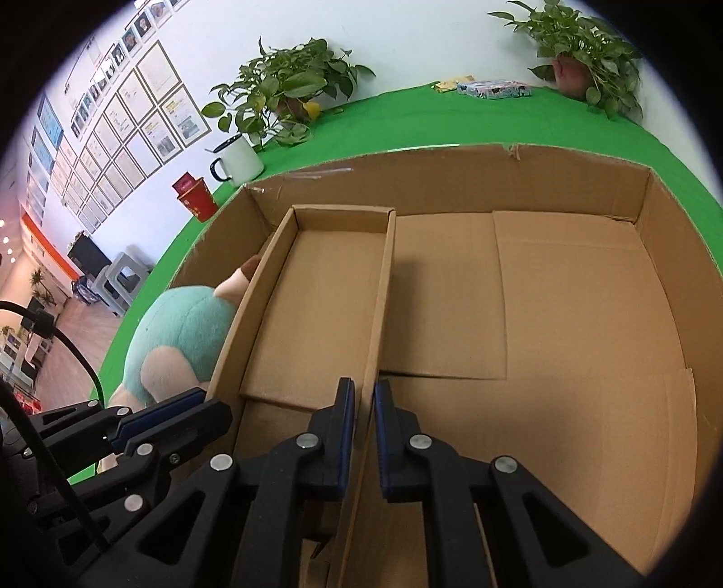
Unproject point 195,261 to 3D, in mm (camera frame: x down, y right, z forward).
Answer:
(-48, -160, 225)

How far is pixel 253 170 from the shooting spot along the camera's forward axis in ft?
1.710

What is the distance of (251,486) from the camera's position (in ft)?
0.201

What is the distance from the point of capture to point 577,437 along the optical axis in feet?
0.383

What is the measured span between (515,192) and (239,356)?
0.258 m

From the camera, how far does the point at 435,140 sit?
1.268 feet

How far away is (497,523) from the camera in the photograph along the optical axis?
0.162 ft

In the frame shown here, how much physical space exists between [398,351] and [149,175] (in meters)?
1.925

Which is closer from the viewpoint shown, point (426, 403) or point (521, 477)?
point (521, 477)

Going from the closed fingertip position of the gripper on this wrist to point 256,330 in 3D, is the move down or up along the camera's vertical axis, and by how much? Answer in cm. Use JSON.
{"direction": "up", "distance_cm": 2.6}

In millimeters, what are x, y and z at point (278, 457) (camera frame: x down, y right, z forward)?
(42, -25, 69)

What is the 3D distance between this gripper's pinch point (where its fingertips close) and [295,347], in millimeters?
50

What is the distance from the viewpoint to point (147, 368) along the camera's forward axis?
12.0cm

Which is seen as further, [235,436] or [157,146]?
[157,146]

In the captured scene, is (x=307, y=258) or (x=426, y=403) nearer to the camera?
(x=426, y=403)

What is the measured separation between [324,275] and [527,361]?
14.3 centimetres

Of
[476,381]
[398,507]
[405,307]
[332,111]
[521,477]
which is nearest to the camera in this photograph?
[521,477]

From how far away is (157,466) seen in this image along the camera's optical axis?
6.6 centimetres

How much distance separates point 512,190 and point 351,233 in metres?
0.156

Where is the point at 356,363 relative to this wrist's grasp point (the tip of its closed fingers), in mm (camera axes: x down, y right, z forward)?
(-10, -5, 13)

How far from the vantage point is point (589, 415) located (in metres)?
0.119

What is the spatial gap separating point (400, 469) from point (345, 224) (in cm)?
16.6

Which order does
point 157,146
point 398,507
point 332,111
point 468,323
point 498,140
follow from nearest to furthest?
point 398,507 < point 468,323 < point 498,140 < point 332,111 < point 157,146

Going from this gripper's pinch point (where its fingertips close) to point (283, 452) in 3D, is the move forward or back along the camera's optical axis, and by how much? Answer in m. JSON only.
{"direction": "back", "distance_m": 0.058}

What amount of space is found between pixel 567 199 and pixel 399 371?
0.222 meters

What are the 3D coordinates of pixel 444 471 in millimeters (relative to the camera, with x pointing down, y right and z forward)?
(42, 21, 63)

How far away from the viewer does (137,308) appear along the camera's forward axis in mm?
400
